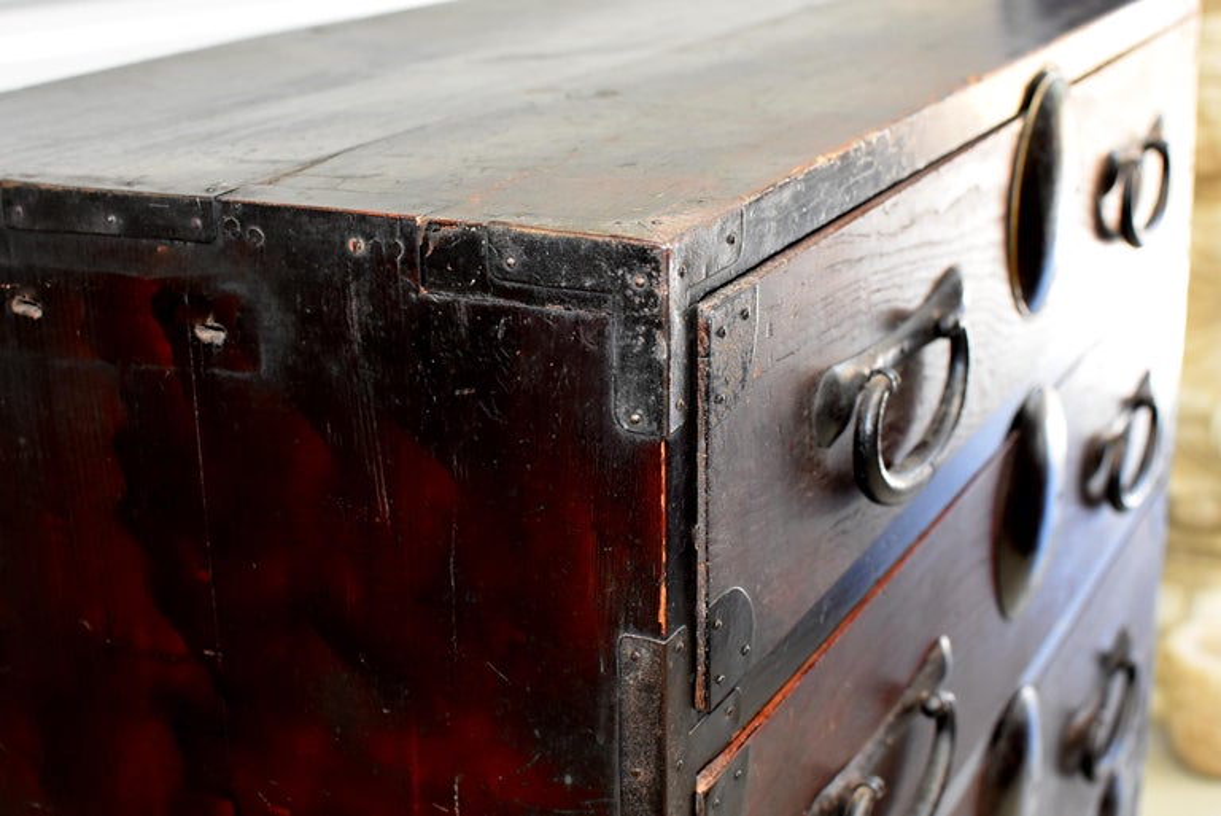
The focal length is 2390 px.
How much is the distance from the iron drawer pull ring seen at (883, 382) to the drawer seen at (859, 304) in inches?

Around 2.0 inches

What is the real-world size of the decorative metal hardware seen at (1035, 191) at its longest in inches?

Around 5.7 inches

Find the distance between the drawer seen at (859, 304) and the camera. Measure in inches.

Around 47.0 inches

